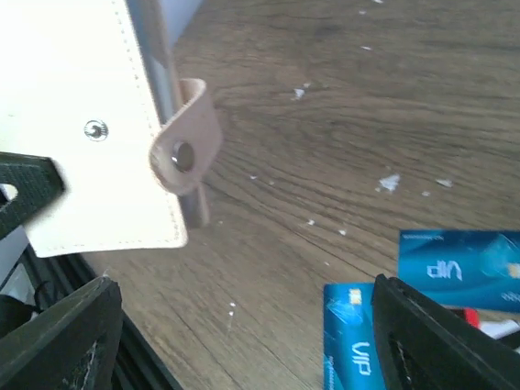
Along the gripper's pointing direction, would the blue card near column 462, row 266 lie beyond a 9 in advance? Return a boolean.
false
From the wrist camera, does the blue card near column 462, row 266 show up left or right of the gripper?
right
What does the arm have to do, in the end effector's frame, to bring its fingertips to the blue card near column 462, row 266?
right by 6.0 in / down by 3.7 in / forward by 5.0 in
